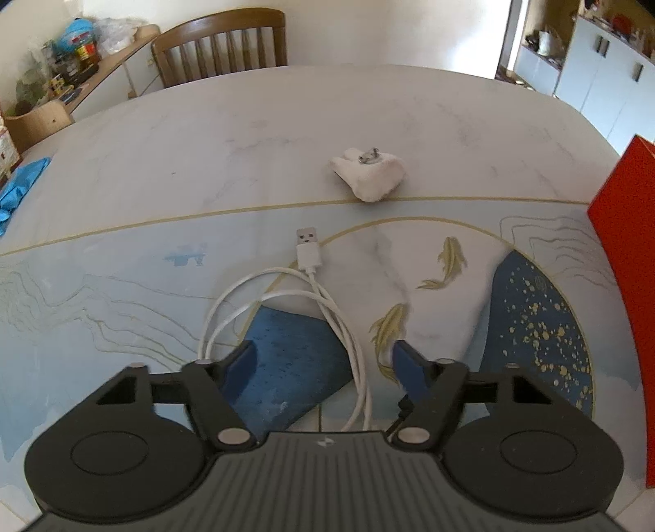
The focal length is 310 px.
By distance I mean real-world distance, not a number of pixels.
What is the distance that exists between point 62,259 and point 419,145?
1.233 feet

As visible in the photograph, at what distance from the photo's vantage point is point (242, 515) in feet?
0.122

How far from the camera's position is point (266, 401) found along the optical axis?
0.161 metres

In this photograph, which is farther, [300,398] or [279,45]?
[279,45]

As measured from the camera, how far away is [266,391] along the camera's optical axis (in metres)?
0.164

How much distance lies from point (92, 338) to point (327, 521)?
229mm

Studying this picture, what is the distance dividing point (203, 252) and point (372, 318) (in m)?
0.131

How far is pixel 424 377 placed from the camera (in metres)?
0.101

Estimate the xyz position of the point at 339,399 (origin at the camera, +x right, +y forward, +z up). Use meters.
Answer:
(0.008, 0.161, -0.071)

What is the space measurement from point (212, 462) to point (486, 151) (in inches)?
13.30

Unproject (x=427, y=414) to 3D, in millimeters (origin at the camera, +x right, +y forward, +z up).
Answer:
(25, 67, -35)

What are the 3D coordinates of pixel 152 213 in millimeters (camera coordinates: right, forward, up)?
(-156, 242, 54)

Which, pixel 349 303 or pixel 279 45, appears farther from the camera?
pixel 279 45

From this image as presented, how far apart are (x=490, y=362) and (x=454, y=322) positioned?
36mm

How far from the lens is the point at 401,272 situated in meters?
0.202

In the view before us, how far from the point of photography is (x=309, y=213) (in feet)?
0.759

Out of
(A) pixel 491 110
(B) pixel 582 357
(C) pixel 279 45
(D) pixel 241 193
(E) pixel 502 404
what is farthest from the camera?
(C) pixel 279 45

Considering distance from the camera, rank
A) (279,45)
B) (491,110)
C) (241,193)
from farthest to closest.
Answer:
(279,45) > (491,110) > (241,193)

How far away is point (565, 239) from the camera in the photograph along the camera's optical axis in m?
0.212

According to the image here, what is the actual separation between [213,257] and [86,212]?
189 mm

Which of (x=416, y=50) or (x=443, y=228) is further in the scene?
(x=416, y=50)

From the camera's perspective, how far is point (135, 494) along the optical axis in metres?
0.036

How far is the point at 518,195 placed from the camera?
239 mm
